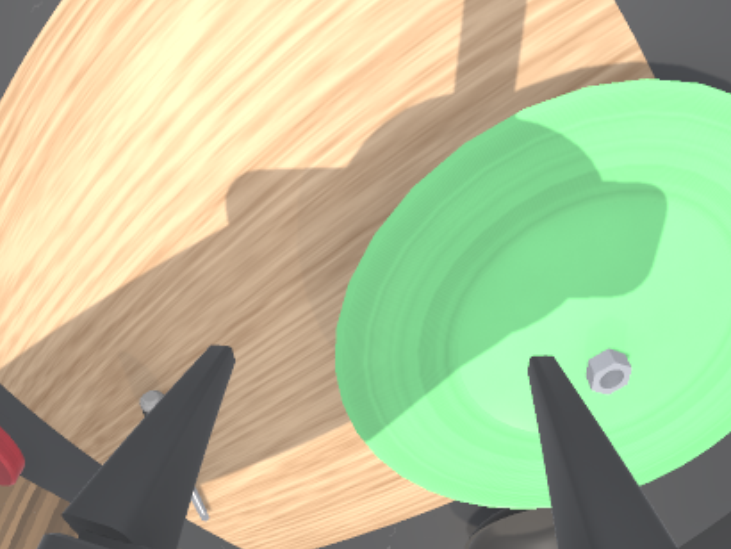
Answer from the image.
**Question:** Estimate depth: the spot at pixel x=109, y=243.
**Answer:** Maybe 19 centimetres.

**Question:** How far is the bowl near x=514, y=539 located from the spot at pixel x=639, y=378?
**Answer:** approx 17 centimetres

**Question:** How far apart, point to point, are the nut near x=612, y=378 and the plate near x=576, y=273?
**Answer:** Somewhere around 7 centimetres.

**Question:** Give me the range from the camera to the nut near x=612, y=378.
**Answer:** 21 centimetres.

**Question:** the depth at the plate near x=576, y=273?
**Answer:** Roughly 18 centimetres.

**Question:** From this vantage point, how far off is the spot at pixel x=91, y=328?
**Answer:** Roughly 22 centimetres from the viewpoint.

